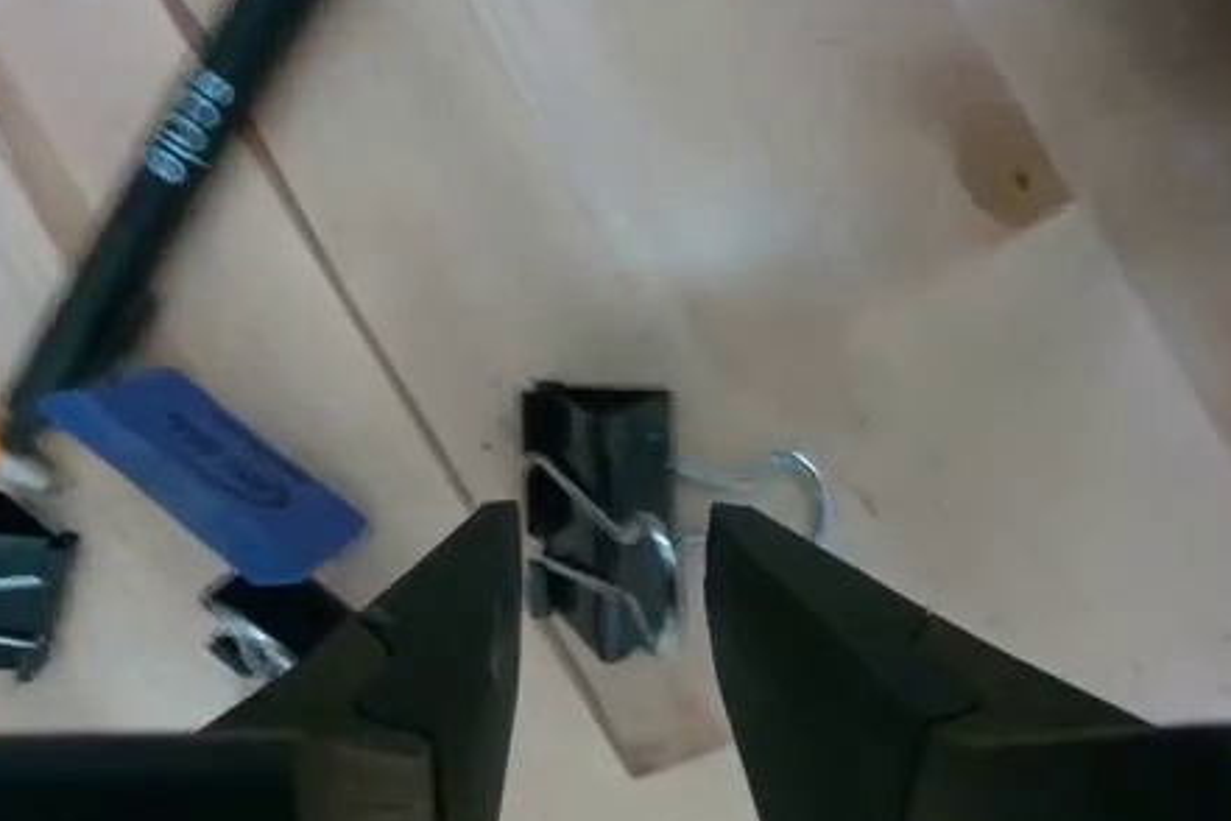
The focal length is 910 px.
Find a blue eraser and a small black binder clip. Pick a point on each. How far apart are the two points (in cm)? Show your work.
Blue eraser: at (272, 520), depth ≈ 13.2 cm
Small black binder clip: at (277, 618), depth ≈ 14.3 cm
Difference across the image ≈ 1.7 cm
Depth difference = 14.3 − 13.2 = 1.1 cm
Straight-line distance = √(difference across the image² + depth difference²) = √(1.7² + 1.1²) = 2.0 cm
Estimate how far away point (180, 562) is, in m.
0.157
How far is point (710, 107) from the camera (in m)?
0.110
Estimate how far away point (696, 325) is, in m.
0.116
